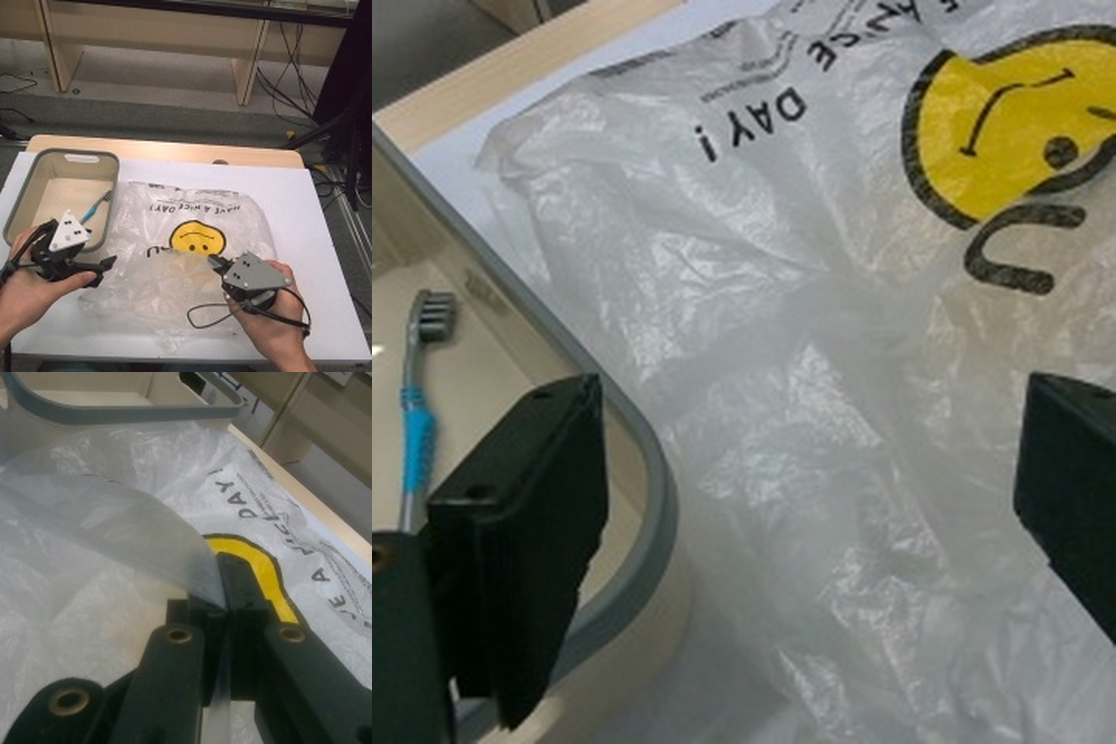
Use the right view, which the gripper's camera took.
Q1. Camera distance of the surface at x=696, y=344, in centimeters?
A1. 22.6 centimeters

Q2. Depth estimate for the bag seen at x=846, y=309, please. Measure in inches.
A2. 10.3 inches

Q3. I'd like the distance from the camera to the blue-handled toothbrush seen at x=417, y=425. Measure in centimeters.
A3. 26.8 centimeters

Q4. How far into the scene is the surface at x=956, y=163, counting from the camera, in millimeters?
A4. 264 millimeters

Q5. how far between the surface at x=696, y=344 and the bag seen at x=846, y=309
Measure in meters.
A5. 0.067 meters

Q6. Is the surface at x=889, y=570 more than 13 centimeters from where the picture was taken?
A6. Yes

